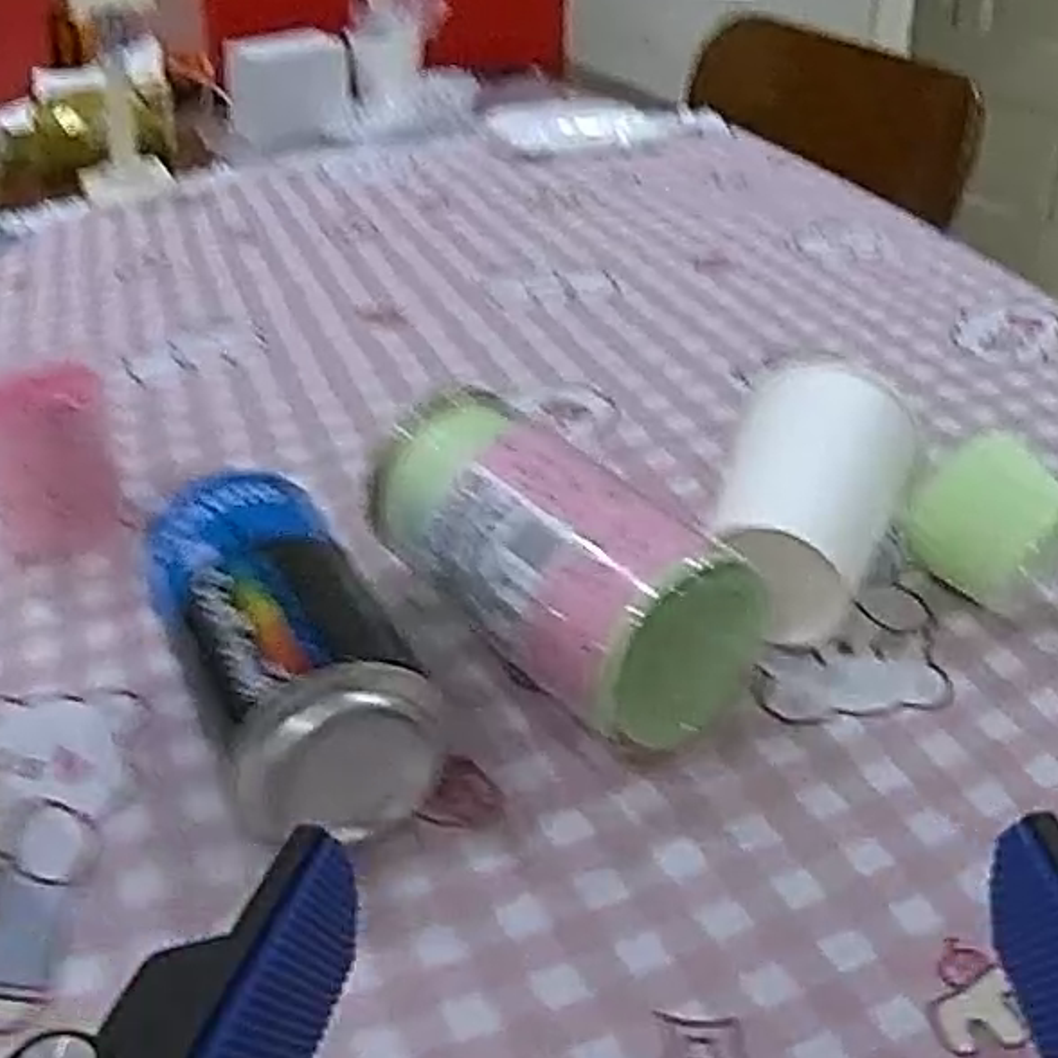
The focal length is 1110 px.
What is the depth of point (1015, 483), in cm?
37.5
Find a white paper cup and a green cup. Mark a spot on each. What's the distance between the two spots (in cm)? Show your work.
White paper cup: pixel (814, 492), depth ≈ 36.1 cm
Green cup: pixel (994, 510), depth ≈ 37.5 cm
Difference across the image ≈ 6.6 cm
Depth difference = 37.5 - 36.1 = 1.4 cm
Total distance = √(difference across the image² + depth difference²) = √(6.6² + 1.4²) = 6.7 cm
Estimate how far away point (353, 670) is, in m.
0.267
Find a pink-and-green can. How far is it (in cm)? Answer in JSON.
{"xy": [571, 574], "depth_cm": 30.9}
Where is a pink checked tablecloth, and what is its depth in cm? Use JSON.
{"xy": [659, 968], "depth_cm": 27.1}
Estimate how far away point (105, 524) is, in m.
0.400
